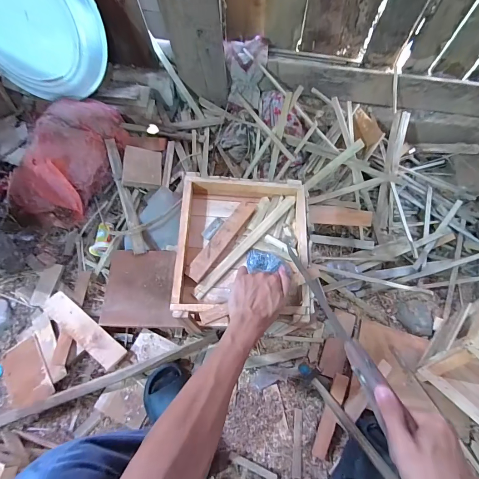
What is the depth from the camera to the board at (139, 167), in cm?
85.2
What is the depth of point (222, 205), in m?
0.50
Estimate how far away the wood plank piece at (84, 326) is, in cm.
71.1
